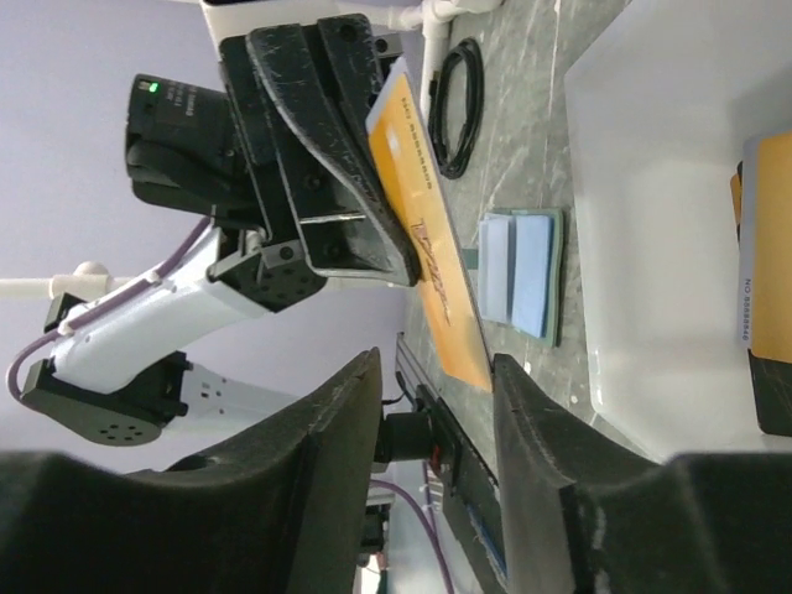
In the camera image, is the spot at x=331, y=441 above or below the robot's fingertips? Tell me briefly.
In the camera image, the spot at x=331, y=441 is below the robot's fingertips.
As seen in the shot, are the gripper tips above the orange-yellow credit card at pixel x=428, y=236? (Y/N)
N.
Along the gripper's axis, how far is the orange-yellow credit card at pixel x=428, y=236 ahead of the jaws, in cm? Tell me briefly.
Roughly 3.7 centimetres.
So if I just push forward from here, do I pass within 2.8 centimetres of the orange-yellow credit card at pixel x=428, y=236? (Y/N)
Y.
